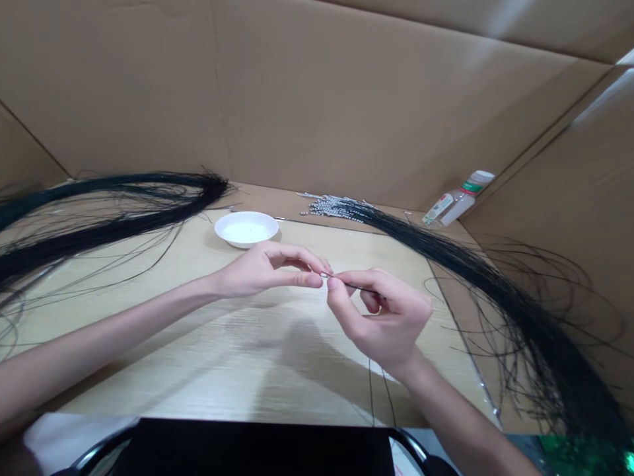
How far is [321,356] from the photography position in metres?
0.277

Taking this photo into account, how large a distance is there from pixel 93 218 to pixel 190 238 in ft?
0.629

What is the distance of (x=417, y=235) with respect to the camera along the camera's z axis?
0.546 m

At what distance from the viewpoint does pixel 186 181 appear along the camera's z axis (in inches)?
21.31

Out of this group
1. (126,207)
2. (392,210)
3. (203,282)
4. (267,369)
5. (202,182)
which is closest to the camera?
(203,282)

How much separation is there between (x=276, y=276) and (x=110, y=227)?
1.338 feet

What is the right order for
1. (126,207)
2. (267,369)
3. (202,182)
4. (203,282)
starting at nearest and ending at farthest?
1. (203,282)
2. (267,369)
3. (126,207)
4. (202,182)

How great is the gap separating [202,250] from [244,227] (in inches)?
3.88

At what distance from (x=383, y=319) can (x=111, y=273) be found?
412 millimetres

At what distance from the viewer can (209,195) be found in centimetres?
51.9

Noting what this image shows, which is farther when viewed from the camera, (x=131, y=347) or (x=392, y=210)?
(x=392, y=210)

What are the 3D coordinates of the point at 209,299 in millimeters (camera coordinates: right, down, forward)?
(-110, 84, 211)

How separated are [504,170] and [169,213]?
80.8 centimetres

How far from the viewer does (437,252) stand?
501mm

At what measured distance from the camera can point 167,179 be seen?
0.531 metres

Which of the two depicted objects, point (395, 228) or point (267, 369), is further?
point (395, 228)

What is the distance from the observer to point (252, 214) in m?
0.415

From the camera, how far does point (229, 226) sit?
1.285 feet

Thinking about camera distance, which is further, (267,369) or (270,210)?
(270,210)

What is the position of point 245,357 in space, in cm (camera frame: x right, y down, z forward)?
(-9.3, 20.4, 26.7)

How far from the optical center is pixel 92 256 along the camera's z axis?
0.347m

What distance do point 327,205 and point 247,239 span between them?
0.260 metres

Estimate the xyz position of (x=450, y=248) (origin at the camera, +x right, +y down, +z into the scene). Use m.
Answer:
(0.334, 0.037, 0.522)
